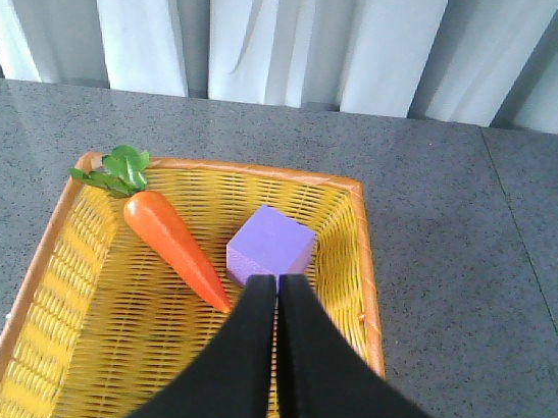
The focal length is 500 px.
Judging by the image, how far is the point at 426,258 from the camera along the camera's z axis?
0.556m

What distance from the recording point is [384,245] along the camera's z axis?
0.559 meters

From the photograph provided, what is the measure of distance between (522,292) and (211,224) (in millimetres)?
338

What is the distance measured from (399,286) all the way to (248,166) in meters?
0.201

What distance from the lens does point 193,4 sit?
58.5 cm

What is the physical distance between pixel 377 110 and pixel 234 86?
0.200 metres

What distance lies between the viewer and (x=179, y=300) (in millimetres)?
479

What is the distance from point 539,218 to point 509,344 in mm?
185

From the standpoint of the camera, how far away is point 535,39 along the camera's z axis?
600 millimetres

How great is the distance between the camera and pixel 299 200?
1.729ft

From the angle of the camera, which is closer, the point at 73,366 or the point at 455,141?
the point at 73,366

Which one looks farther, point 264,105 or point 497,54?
point 264,105

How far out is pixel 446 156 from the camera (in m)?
0.660

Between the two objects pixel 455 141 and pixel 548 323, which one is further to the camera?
pixel 455 141

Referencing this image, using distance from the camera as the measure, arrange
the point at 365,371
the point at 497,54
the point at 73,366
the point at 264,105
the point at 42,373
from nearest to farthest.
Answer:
the point at 365,371, the point at 42,373, the point at 73,366, the point at 497,54, the point at 264,105

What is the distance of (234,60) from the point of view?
2.042 ft

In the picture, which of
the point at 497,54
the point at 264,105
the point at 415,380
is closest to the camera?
the point at 415,380

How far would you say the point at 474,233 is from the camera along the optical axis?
23.05 inches

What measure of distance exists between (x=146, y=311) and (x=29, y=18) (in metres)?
0.378

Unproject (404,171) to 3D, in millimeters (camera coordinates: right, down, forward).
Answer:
(158, -47, 634)

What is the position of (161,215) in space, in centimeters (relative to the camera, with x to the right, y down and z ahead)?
(-10.9, 0.6, 46.8)

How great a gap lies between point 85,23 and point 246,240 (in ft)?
1.202

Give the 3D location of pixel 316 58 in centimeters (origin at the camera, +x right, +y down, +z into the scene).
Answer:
(4.9, -19.5, 64.5)
